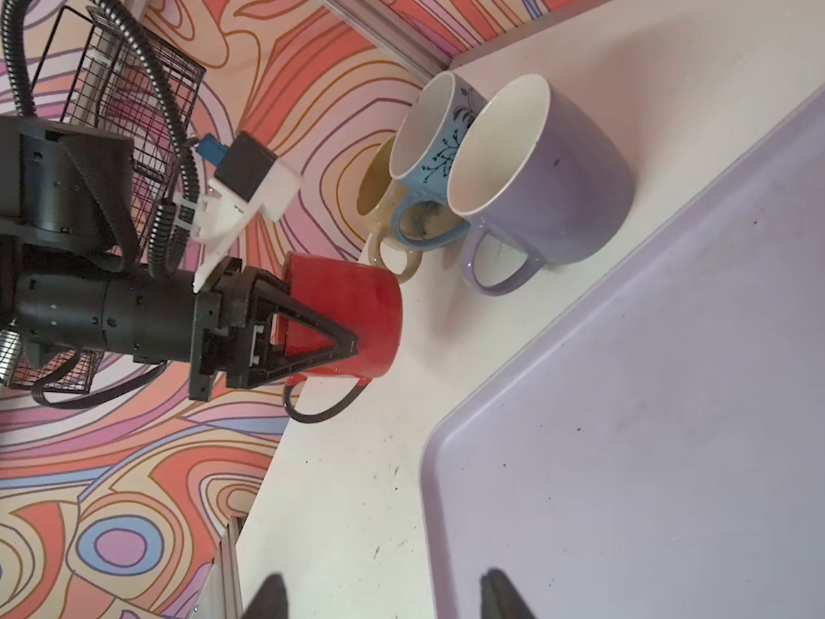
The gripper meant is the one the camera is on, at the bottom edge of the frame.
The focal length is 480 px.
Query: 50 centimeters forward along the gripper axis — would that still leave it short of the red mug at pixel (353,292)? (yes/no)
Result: No.
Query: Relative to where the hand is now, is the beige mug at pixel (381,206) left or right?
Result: right
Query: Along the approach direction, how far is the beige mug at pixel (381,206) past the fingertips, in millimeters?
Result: 363
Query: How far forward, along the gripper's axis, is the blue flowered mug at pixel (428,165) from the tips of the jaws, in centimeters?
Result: 29.4
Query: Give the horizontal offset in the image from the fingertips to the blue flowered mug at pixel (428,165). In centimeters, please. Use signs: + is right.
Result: 4.3
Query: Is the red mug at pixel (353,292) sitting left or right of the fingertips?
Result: left
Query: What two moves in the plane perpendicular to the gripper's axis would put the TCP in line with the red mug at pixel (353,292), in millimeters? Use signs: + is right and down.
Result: [-12, 50]
